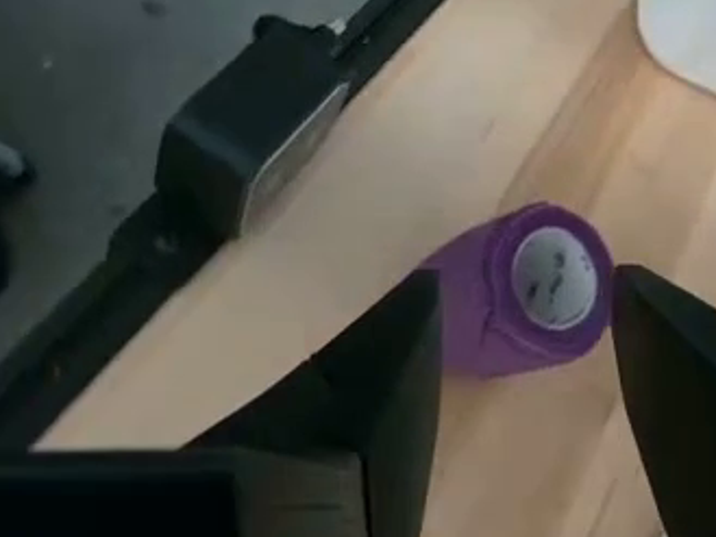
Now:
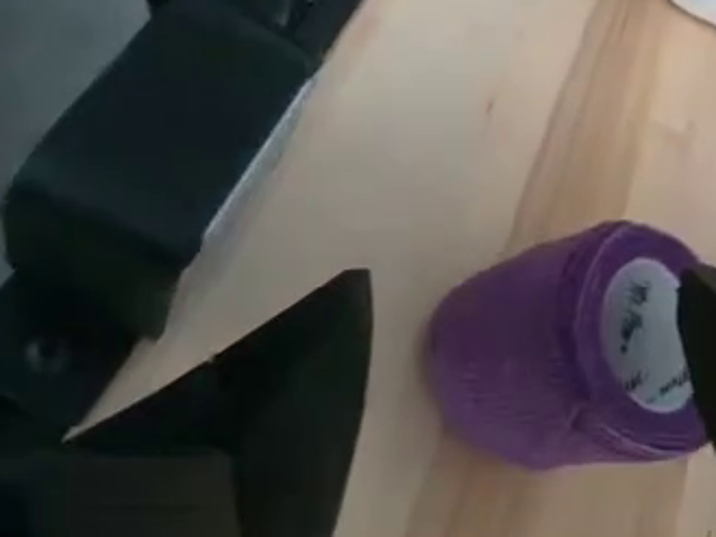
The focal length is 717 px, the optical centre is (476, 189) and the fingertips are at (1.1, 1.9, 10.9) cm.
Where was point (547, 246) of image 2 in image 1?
[497, 220]
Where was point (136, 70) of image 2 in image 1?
[242, 71]
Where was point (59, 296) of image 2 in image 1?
[181, 206]
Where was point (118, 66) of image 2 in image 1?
[230, 69]
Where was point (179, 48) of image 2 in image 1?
[267, 62]
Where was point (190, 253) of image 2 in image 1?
[252, 177]
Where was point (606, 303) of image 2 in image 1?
[520, 251]
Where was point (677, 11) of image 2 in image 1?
[665, 74]
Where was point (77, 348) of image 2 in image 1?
[183, 236]
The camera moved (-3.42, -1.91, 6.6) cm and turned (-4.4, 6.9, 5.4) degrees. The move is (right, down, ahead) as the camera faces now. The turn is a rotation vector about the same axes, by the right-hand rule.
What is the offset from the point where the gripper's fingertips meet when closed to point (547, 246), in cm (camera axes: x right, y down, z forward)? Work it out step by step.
Same point in image 1: (497, 220)
Lens distortion: small
With the camera's turn undone = (497, 220) rotated by (4.4, -6.9, -5.4) degrees = (411, 167)
Shift in x = 411 - 547 = -136 px
Pixels from centre = 411 - 476 = -65 px
Depth = (focal length * move right - pixels from centre * move ahead) / shift = (717 * (-3.42) - (-65) * 6.6) / (-136) = (-2452.14 - (-429)) / (-136) = -2023.14 / (-136) = 14.9 cm
Right of the camera = (x - centre x) * depth / focal length = (547 - 476) * 14.9 / 717 = 1.5 cm
Down from the camera = (y - centre y) * depth / focal length = (246 - 189) * 14.9 / 717 = 1.2 cm
Offset = (right, down, depth) - fingertips = (1.5, 1.2, 14.9) - (1.1, 1.9, 10.9) = (0.4, -0.7, 4.0) cm
Between the fingers? no
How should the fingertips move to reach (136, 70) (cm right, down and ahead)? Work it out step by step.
Same point in image 1: (242, 71)
Lens distortion: small
With the camera's turn undone = (242, 71) rotated by (4.4, -6.9, -5.4) degrees = (124, 35)
Shift in y = 35 - 70 = -35 px
Pixels from centre = 35 - 189 = -154 px
Depth = (focal length * move down - pixels from centre * move ahead) / shift = (717 * (-1.91) - (-154) * 6.6) / (-35) = (-1369.47 - (-1016.4)) / (-35) = -353.07 / (-35) = 10.1 cm
Right of the camera = (x - centre x) * depth / focal length = (136 - 476) * 10.1 / 717 = -4.8 cm
Down from the camera = (y - centre y) * depth / focal length = (70 - 189) * 10.1 / 717 = -1.7 cm
Offset = (right, down, depth) - fingertips = (-4.8, -1.7, 10.1) - (1.1, 1.9, 10.9) = (-5.9, -3.6, -0.8) cm
Between the fingers? no
